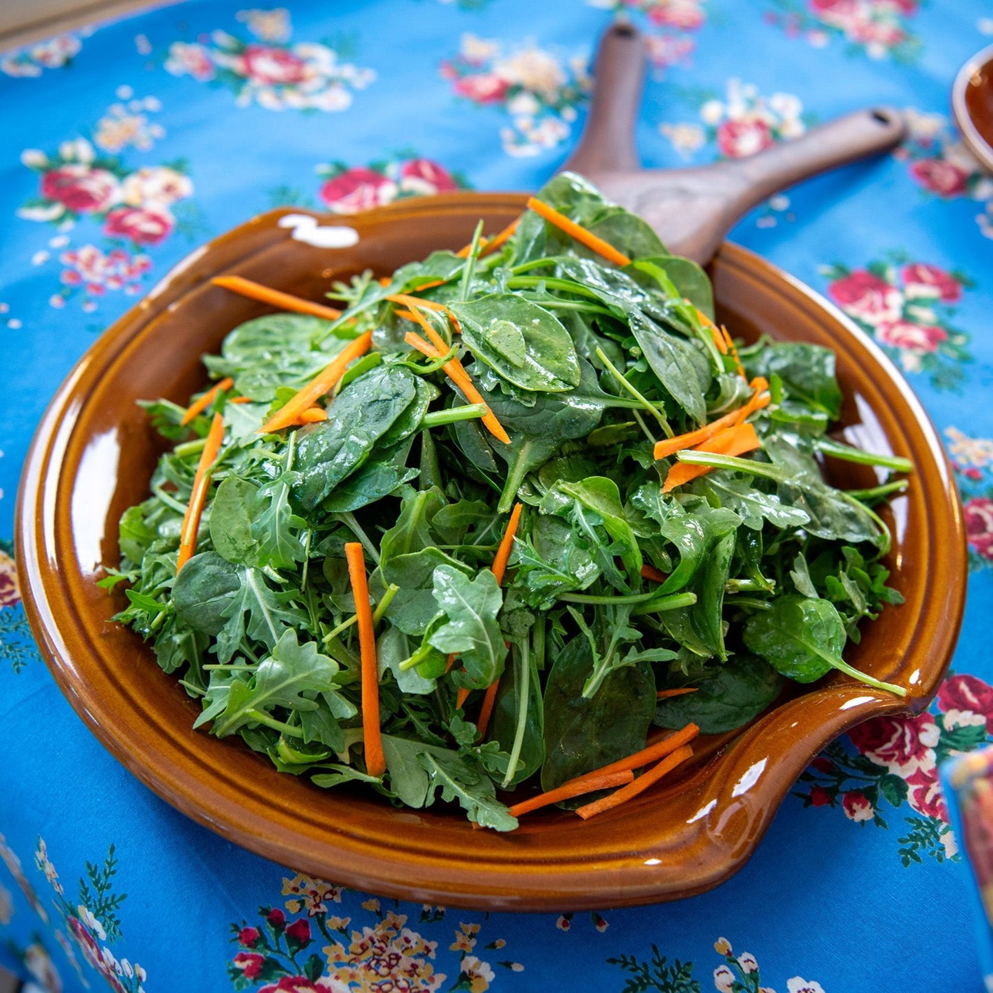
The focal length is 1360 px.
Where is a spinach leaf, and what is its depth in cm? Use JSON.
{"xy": [593, 717], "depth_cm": 43.3}
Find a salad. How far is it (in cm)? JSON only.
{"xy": [506, 526], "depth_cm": 43.4}
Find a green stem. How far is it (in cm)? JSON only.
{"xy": [521, 711], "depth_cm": 42.3}
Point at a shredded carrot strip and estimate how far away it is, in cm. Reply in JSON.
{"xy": [366, 660], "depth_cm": 41.9}
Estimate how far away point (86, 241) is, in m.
0.618
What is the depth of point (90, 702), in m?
0.409
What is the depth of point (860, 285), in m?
0.650
